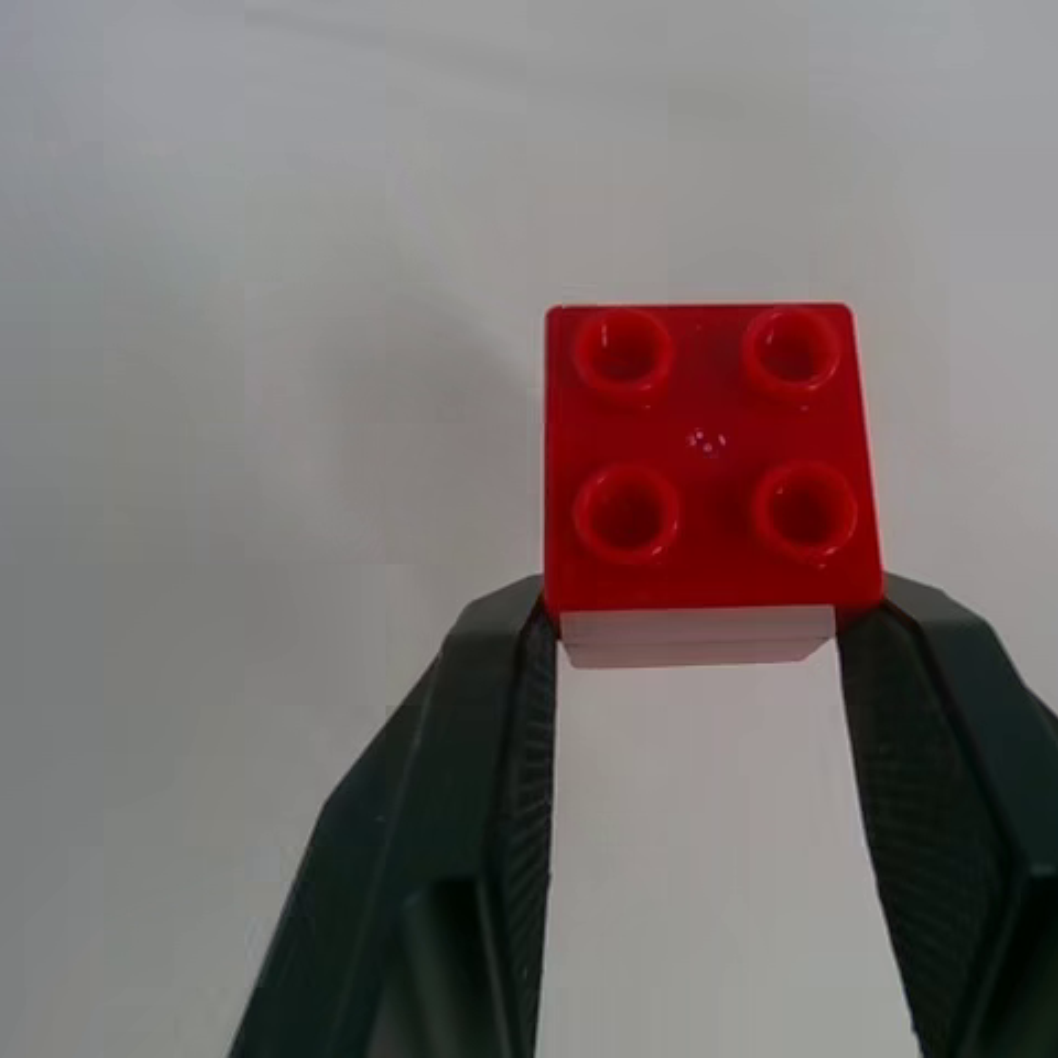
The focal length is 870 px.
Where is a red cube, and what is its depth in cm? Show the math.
Pixel: (708, 459)
Edge pixels: (546, 486), (874, 483)
Span in pixels = √((874 − 546)² + (486 − 483)²) = 328 px
Real span ≈ 3.2 cm
Distance = focal length × real span / span in pixels = 870 × 3.2 / 328 = 8.5 cm
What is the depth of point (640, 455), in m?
0.09
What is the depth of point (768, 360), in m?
0.09
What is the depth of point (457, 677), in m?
0.07
